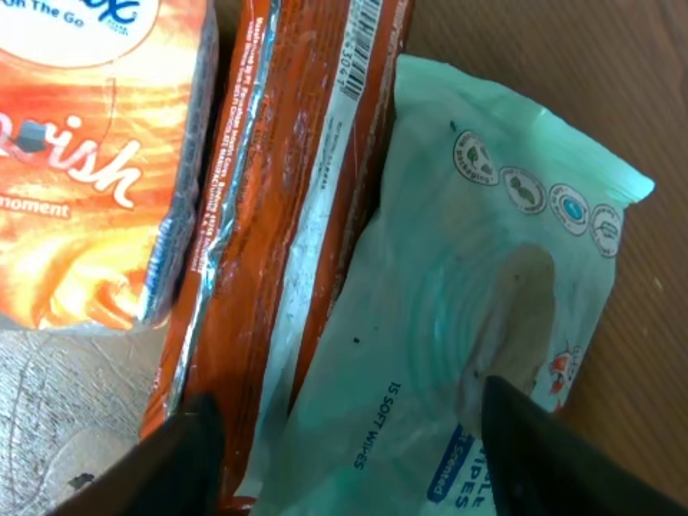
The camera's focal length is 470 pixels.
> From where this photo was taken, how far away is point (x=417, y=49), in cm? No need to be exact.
14
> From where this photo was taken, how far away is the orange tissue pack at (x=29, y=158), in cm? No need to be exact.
8
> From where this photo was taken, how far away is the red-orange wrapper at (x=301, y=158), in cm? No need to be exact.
10
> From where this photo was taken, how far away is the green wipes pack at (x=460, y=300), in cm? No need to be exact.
10
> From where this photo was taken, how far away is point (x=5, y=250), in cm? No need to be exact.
8
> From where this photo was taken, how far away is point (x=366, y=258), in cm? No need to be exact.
10
